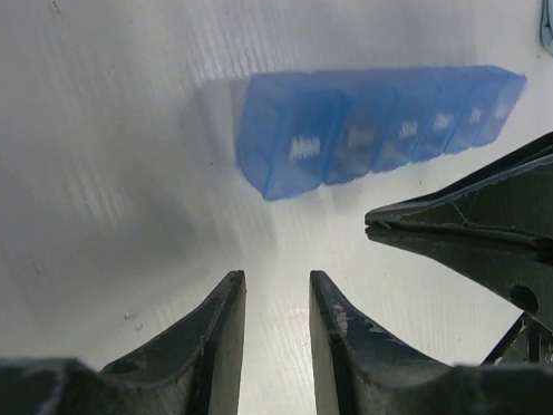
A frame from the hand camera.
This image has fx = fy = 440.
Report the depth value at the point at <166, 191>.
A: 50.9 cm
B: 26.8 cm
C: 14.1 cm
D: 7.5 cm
C: 14.1 cm

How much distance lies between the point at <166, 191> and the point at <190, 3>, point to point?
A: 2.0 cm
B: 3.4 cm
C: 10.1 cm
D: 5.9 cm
D: 5.9 cm

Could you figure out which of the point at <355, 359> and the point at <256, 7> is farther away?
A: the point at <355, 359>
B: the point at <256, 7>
B: the point at <256, 7>

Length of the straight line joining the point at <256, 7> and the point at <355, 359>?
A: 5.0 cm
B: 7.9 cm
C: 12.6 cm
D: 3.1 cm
C: 12.6 cm

